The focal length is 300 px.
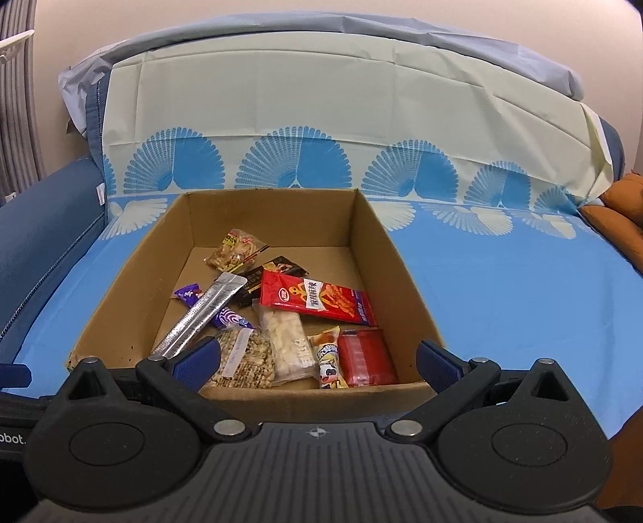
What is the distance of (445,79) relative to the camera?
0.61 m

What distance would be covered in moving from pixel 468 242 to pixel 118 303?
614mm

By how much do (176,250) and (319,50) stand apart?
1.802 feet

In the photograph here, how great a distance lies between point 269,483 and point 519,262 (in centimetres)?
64.5

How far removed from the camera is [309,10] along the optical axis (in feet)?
1.82

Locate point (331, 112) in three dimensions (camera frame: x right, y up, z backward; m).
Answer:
(0.031, 0.362, -0.627)

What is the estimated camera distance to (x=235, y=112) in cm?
60.2

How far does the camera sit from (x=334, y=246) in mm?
494

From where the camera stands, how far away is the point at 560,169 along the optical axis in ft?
2.35

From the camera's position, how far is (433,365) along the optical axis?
0.11m

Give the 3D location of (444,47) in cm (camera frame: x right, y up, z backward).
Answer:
(33.8, 59.6, -59.1)

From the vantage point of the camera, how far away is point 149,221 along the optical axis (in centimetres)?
61.4

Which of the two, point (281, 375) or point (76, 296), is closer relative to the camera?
point (281, 375)

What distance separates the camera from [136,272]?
0.929ft

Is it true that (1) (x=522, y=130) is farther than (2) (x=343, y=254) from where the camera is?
Yes

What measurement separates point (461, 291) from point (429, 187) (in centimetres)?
37.2

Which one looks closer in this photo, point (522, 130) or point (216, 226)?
point (216, 226)

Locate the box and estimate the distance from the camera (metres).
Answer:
(406, 278), 0.265 metres
